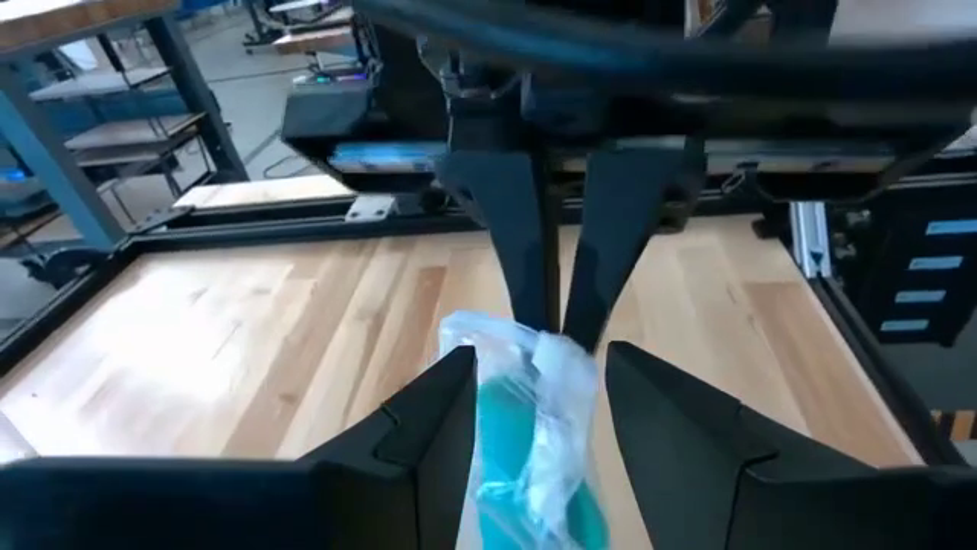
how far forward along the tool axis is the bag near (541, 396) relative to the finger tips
The bag is 1.8 cm ahead.
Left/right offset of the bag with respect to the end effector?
Something like 0.3 cm to the right.
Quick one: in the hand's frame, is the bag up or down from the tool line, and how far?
About 2.0 cm down.
